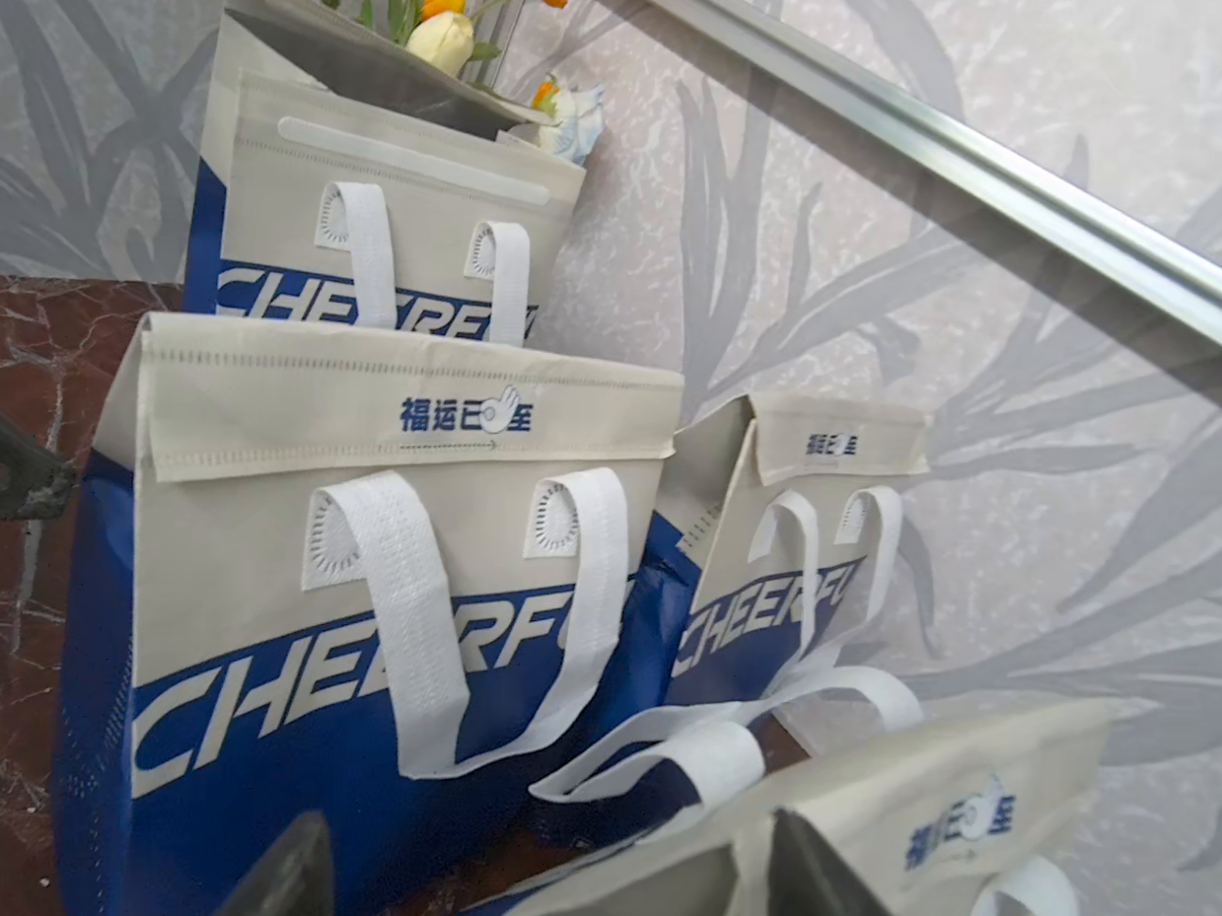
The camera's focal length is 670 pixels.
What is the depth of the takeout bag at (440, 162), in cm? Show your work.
True size ~ 21.4 cm
Edge pixels: (203, 133), (580, 180)
Apparent size = sqrt((580 - 203)**2 + (180 - 133)**2) = 380 px
Depth = focal length * true size / apparent size = 670 * 21.4 / 380 = 37.7 cm
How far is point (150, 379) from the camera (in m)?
0.15
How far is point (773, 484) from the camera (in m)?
0.30
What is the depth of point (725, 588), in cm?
30.8
